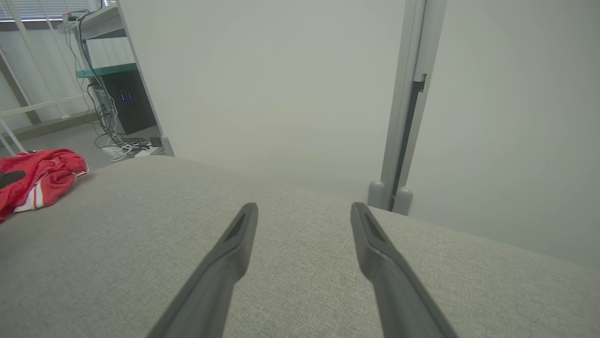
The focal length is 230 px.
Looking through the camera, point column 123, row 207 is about thirty-three centimetres away.
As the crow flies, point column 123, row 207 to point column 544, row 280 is fifty-one centimetres.
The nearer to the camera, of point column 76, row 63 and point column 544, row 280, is point column 544, row 280.
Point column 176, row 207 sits thirty-three centimetres from the camera.
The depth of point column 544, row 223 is forty-six centimetres.
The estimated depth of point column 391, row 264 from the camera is seven centimetres.
